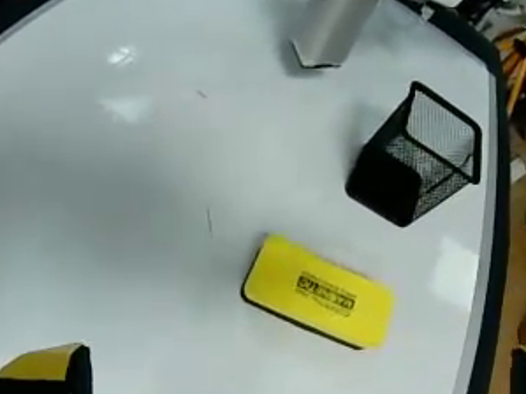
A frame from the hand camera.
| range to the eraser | 0.25 m |
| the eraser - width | 0.05 m |
